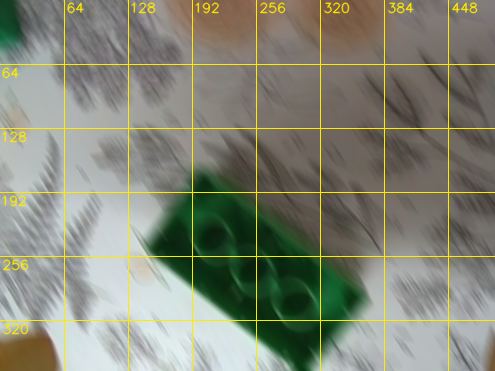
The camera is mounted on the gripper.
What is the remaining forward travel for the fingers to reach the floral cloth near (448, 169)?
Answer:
6.7 cm
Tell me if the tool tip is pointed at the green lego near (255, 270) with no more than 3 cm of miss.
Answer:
yes
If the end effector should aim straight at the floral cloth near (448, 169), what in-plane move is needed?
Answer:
right 6.0 cm, up 1.2 cm
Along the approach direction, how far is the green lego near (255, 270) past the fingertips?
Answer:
4.8 cm
